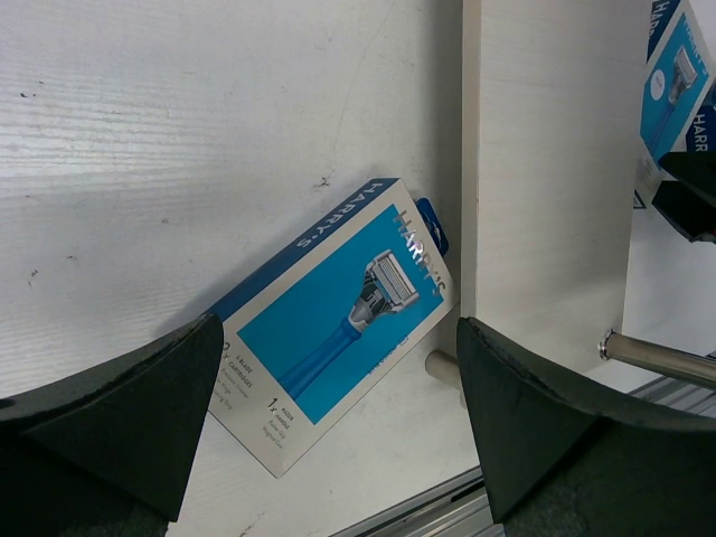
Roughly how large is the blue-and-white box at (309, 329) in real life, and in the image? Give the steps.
True size ≈ 18.5 cm
Endpoints: (219, 418), (422, 220)
Apparent size = √((422 − 219)² + (418 − 220)²) = 284 px
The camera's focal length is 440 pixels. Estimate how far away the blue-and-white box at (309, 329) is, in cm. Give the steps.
Distance from the camera = focal length × true size ÷ apparent size = 440 × 18.5 ÷ 284 = 28.7 cm
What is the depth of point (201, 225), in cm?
26.8
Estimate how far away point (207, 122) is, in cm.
26.0
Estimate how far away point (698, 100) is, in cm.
49.2
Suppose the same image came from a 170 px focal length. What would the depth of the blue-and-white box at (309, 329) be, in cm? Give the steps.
Distance from the camera = focal length × true size ÷ apparent size = 170 × 18.5 ÷ 284 = 11.1 cm
